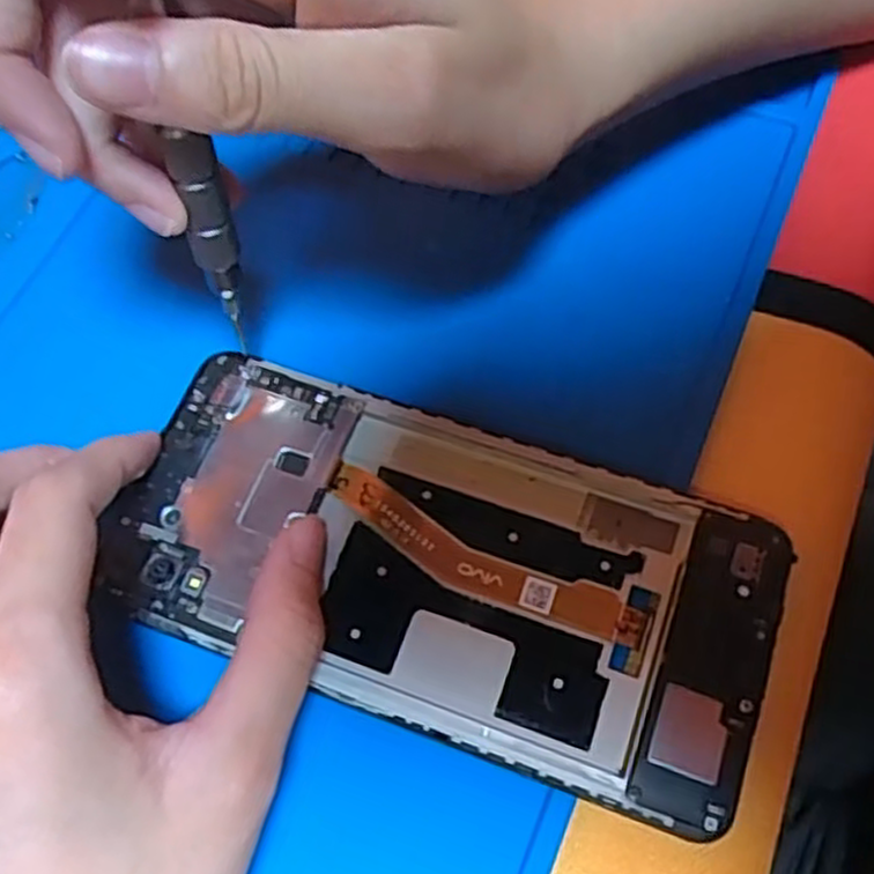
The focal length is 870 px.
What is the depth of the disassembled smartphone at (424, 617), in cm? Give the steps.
Edges: (114, 498), (751, 750)
Physical span across the line of sight ≈ 15.7 cm
Span in pixels = √((751 - 114)² + (750 - 498)²) = 685 px
Distance = focal length · physical span / span in pixels = 870 · 15.7 / 685 = 19.9 cm
